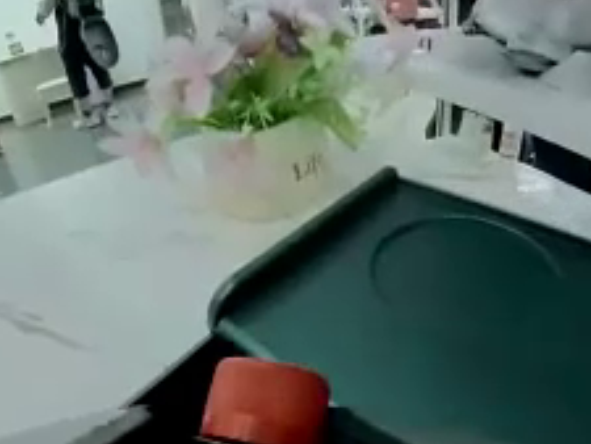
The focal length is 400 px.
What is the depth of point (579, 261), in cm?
14.5
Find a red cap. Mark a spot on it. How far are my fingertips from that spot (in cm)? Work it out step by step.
Where the fingertips would meet: at (214, 409), depth ≈ 10.7 cm
Red cap: at (263, 405), depth ≈ 8.8 cm
Forward = object depth - fingertip depth = 8.8 - 10.7 = -1.9 cm
Right of the fingertips ≈ 1.3 cm
Down from the fingertips ≈ -1.0 cm
Distance = sqrt(forward^2 + right^2 + down^2) = sqrt((-1.9)^2 + 1.3^2 + (-1.0)^2) = 2.5 cm
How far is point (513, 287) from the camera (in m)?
0.146
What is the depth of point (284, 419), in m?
0.086
